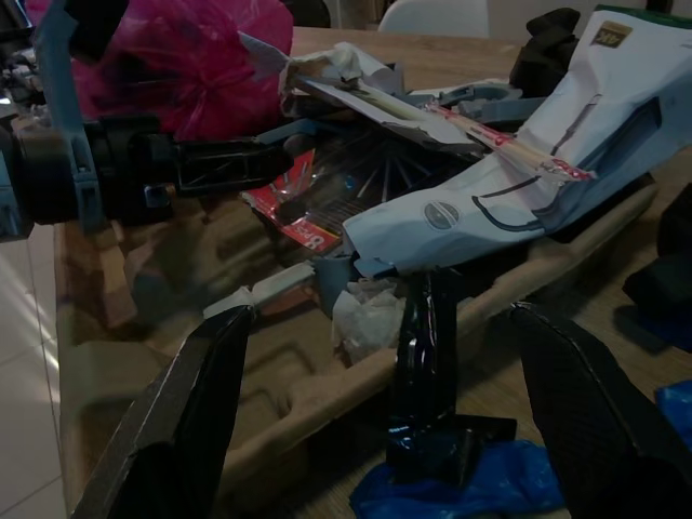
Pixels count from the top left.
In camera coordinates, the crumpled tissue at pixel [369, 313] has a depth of 18.5 cm.
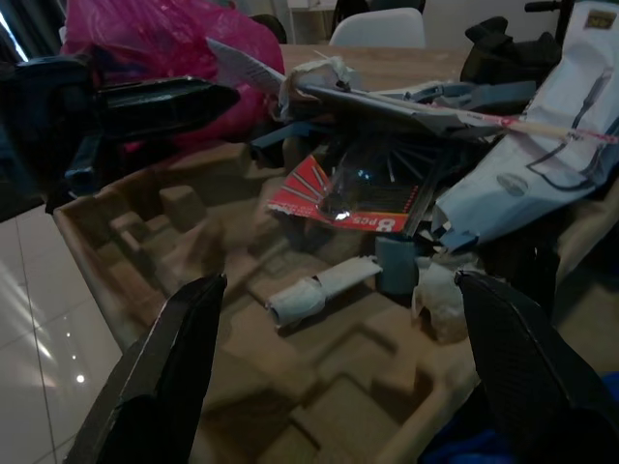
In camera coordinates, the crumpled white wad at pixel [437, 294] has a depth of 17.4 cm.
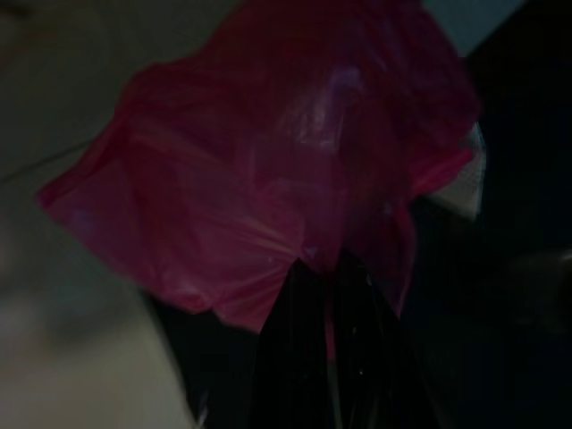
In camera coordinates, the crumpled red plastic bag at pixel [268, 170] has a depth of 10.5 cm.
